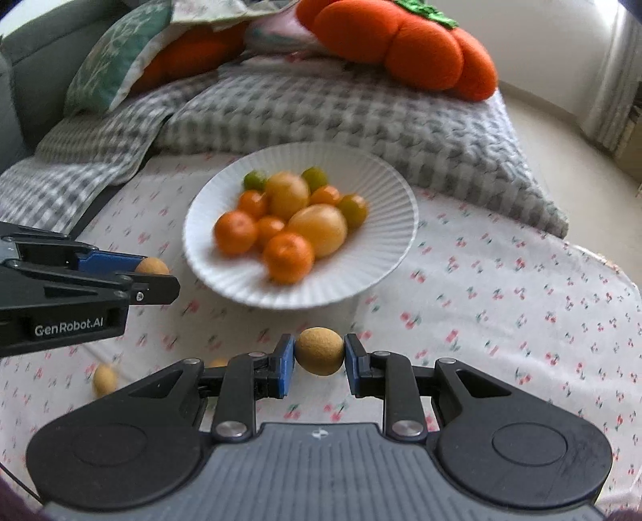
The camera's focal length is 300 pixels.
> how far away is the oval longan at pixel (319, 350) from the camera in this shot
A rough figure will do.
132 millimetres.
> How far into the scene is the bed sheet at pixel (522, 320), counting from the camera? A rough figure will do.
236 millimetres.
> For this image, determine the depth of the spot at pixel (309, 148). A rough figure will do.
326 millimetres.
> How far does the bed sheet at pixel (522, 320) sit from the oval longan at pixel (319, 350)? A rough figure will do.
221 millimetres.
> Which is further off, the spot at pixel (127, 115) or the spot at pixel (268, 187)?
The spot at pixel (127, 115).
